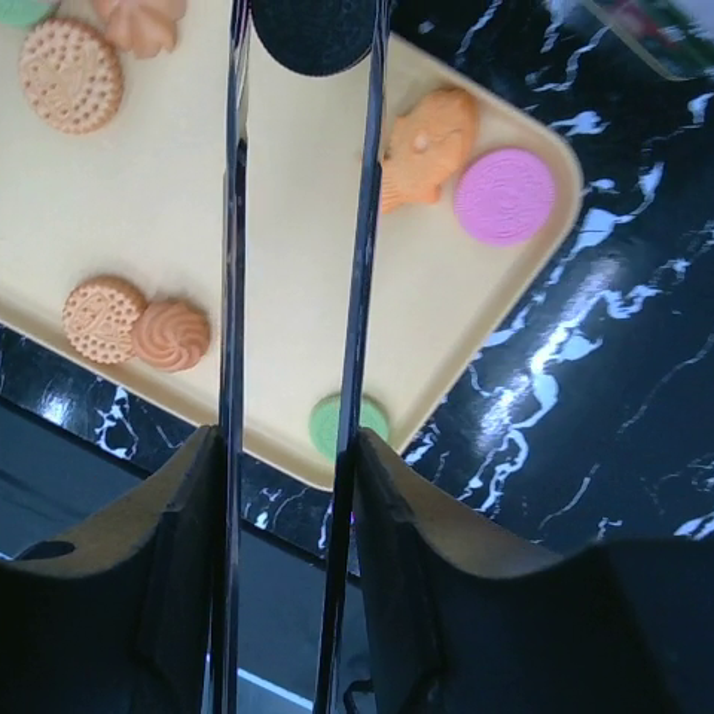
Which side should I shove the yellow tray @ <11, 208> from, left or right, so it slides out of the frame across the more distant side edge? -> left
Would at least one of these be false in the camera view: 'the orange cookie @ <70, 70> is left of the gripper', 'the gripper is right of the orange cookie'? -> no
